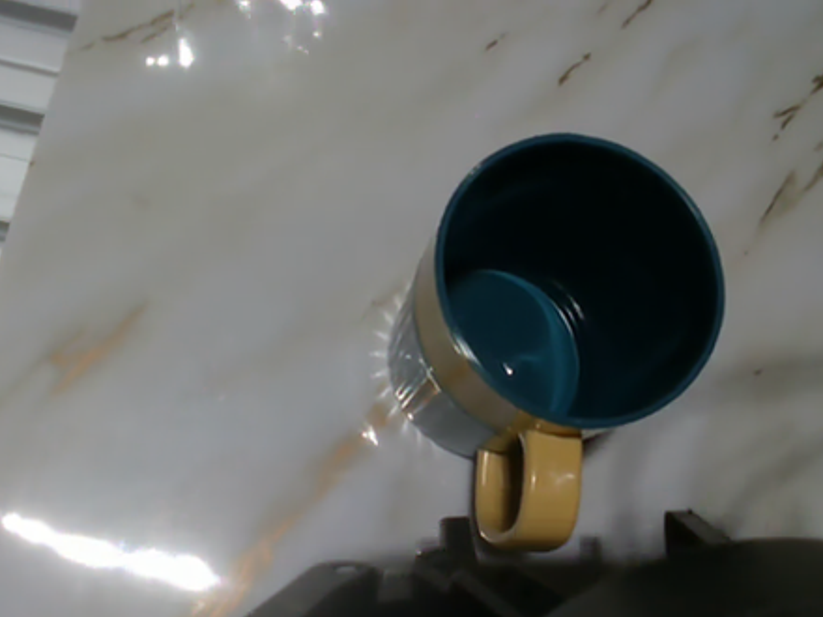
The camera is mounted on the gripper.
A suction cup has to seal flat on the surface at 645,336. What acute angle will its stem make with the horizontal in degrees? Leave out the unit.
4
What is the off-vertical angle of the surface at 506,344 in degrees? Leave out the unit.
87
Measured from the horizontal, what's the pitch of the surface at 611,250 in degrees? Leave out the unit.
86
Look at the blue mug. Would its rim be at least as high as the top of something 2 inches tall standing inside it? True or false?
true
